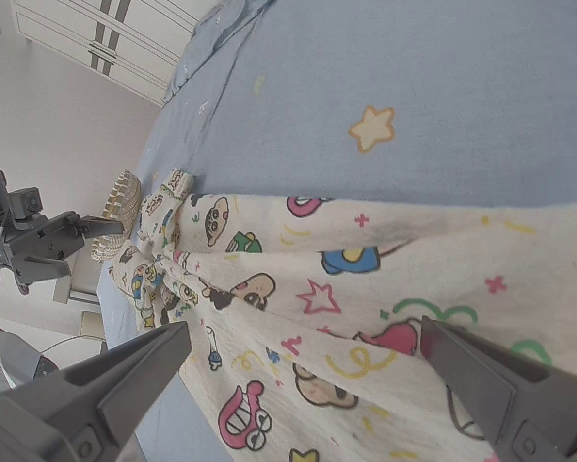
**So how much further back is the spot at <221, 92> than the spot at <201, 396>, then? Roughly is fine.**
About 0.25 meters.

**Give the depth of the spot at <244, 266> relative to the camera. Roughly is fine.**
About 0.18 meters.

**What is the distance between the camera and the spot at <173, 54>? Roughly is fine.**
About 1.37 meters.

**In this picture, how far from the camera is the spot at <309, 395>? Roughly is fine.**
About 0.12 meters.

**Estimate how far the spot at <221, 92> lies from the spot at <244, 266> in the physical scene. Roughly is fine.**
About 0.39 meters.

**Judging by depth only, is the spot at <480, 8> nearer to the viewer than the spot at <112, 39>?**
Yes.

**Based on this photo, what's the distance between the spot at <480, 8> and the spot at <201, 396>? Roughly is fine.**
About 0.36 meters.

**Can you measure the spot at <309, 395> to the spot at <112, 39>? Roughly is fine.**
About 2.19 meters.

